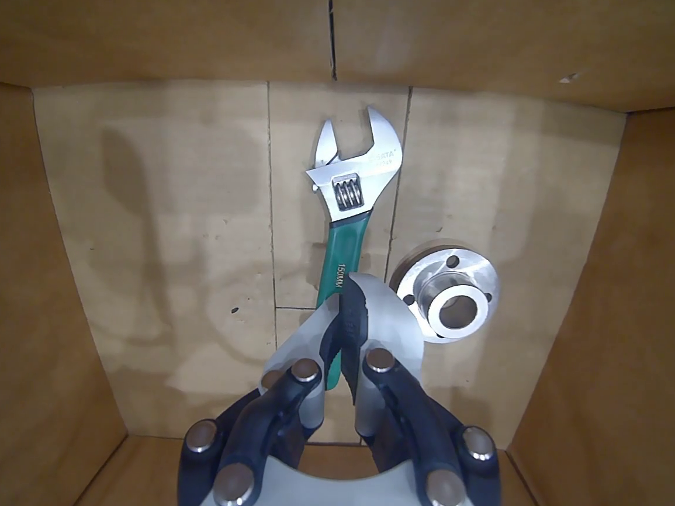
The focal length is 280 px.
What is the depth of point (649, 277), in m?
0.119
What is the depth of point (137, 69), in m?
0.105
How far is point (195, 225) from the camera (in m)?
0.143
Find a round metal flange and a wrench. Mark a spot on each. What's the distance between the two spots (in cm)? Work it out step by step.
Round metal flange: at (448, 287), depth ≈ 13.9 cm
Wrench: at (349, 184), depth ≈ 13.5 cm
Gap across the image ≈ 7.0 cm
Depth gap = 13.9 − 13.5 = 0.4 cm
Straight-line distance = √(gap across the image² + depth gap²) = √(7.0² + 0.4²) = 7.0 cm
